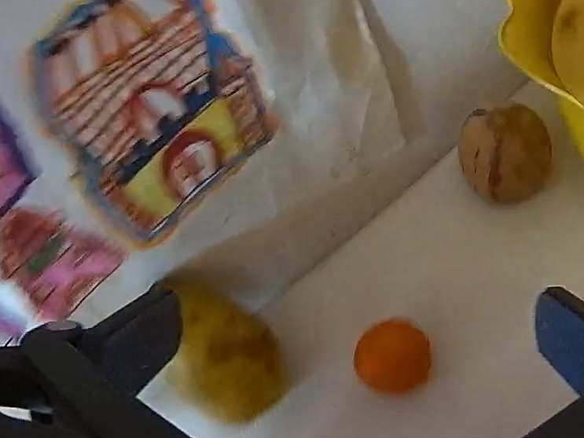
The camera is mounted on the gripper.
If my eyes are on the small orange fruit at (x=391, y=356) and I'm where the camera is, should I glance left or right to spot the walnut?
right
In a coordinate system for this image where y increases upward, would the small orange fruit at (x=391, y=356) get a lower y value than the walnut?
yes
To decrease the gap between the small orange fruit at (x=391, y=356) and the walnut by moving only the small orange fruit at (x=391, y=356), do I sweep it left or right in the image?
right
